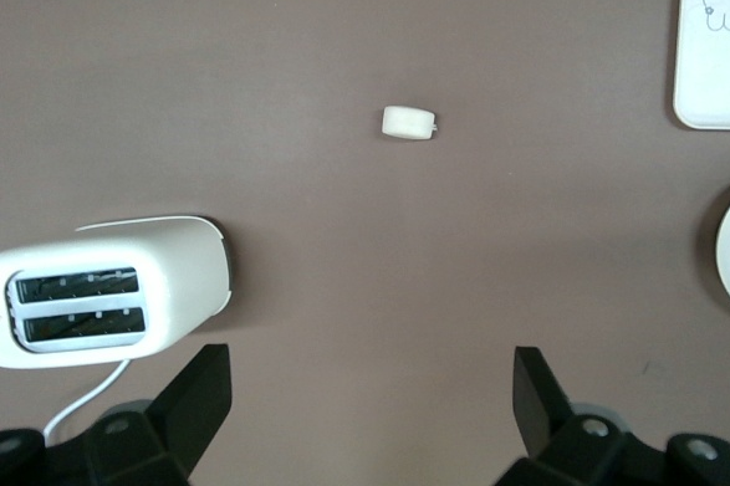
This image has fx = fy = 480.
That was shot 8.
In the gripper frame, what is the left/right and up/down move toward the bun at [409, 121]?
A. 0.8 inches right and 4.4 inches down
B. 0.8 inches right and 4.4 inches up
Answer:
B
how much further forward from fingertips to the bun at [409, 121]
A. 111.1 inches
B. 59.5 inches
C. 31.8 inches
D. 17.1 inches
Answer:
D
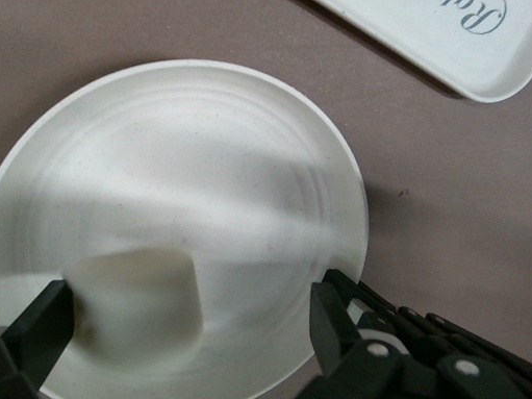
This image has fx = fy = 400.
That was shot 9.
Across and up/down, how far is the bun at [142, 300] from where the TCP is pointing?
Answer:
0.7 inches left and 0.2 inches up
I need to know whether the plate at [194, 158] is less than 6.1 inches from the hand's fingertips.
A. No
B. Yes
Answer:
B
